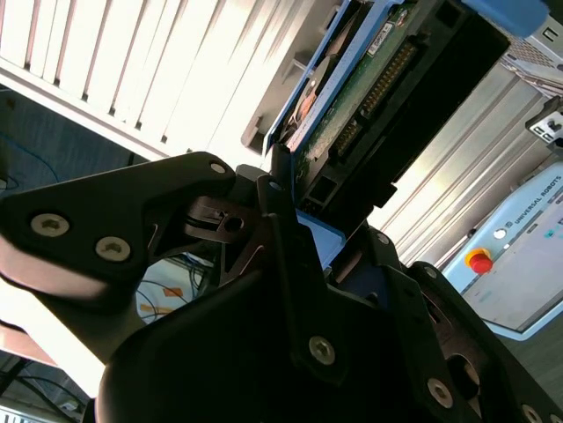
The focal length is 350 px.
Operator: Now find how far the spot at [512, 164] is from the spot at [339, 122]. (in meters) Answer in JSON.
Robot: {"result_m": 0.47}
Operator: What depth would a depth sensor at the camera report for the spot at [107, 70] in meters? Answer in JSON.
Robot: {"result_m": 0.46}
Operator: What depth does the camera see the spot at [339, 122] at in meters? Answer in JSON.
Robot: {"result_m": 0.13}
